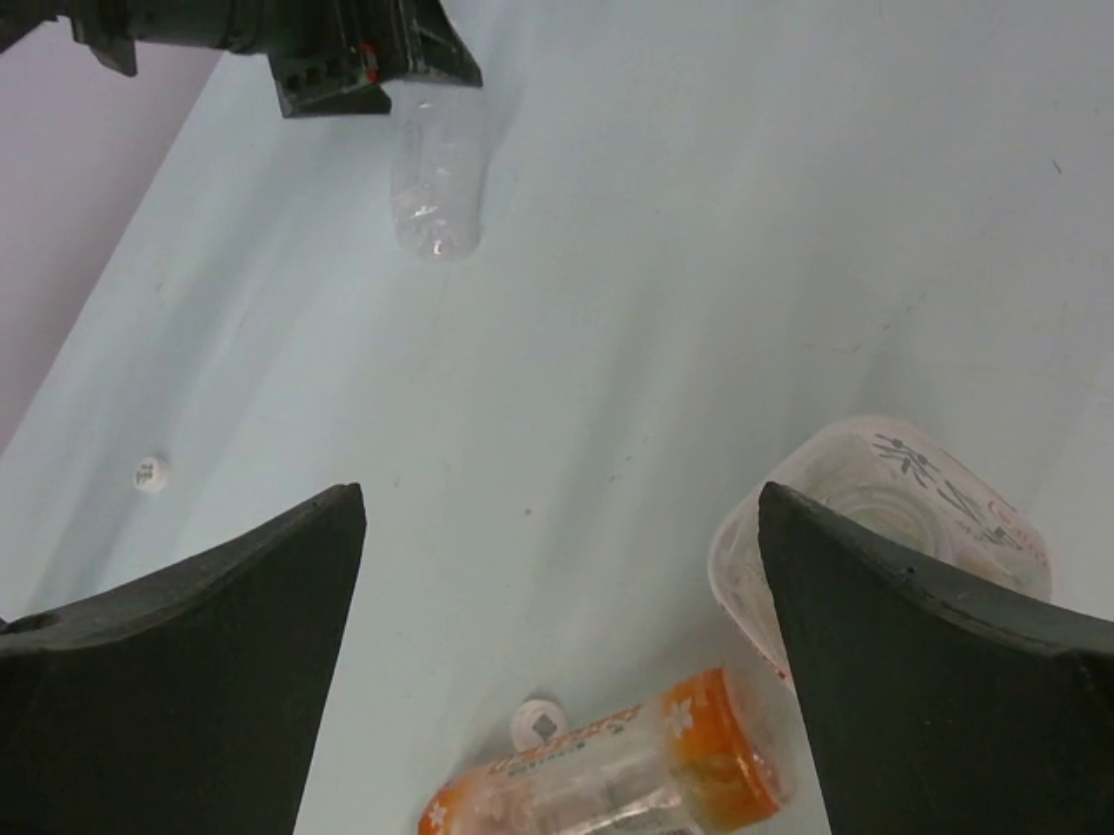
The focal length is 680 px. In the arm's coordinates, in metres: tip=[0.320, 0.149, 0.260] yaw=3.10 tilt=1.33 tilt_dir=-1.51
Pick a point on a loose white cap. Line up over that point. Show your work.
Loose white cap: pixel (540, 722)
Spot straight below the gripper: (745, 627)
Offset right in the image: about -0.117 m
Offset up in the image: about -0.046 m
Image right, in the arm's axes = (cos(yaw), sin(yaw)) = (cos(3.10), sin(3.10)) = (-0.999, 0.042)
Image up, in the arm's axes = (-sin(yaw), cos(yaw)) = (-0.042, -0.999)
Move = offset right * image right + offset up * image up = -0.117 * (-0.999, 0.042) + (-0.046) * (-0.042, -0.999) = (0.119, 0.041) m
Goal = tip + move = (0.320, 0.149) + (0.119, 0.041) = (0.439, 0.190) m
Distance to move = sqrt(0.119^2 + 0.041^2) = 0.126 m
Lined up before moving (within 0.02 m)? 0.126 >= 0.02, so no
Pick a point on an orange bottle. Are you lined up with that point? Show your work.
Orange bottle: pixel (610, 787)
Spot straight below the gripper: (745, 627)
Offset right in the image: about -0.057 m
Offset up in the image: about -0.072 m
Image right, in the arm's axes = (cos(yaw), sin(yaw)) = (cos(3.10), sin(3.10)) = (-0.999, 0.042)
Image up, in the arm's axes = (-sin(yaw), cos(yaw)) = (-0.042, -0.999)
Move = offset right * image right + offset up * image up = -0.057 * (-0.999, 0.042) + (-0.072) * (-0.042, -0.999) = (0.060, 0.070) m
Goal = tip + move = (0.320, 0.149) + (0.060, 0.070) = (0.380, 0.219) m
Distance to move = sqrt(0.060^2 + 0.070^2) = 0.092 m
Lined up (within 0.02 m)? 0.092 >= 0.02, so no
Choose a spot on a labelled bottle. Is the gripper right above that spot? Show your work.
Labelled bottle: pixel (723, 752)
Spot straight below the gripper: (745, 627)
Offset right in the image: about -0.005 m
Offset up in the image: about -0.057 m
Image right, in the arm's axes = (cos(yaw), sin(yaw)) = (cos(3.10), sin(3.10)) = (-0.999, 0.042)
Image up, in the arm's axes = (-sin(yaw), cos(yaw)) = (-0.042, -0.999)
Move = offset right * image right + offset up * image up = -0.005 * (-0.999, 0.042) + (-0.057) * (-0.042, -0.999) = (0.007, 0.057) m
Goal = tip + move = (0.320, 0.149) + (0.007, 0.057) = (0.327, 0.206) m
Distance to move = sqrt(0.007^2 + 0.057^2) = 0.057 m
Lined up (within 0.02 m)? 0.057 >= 0.02, so no
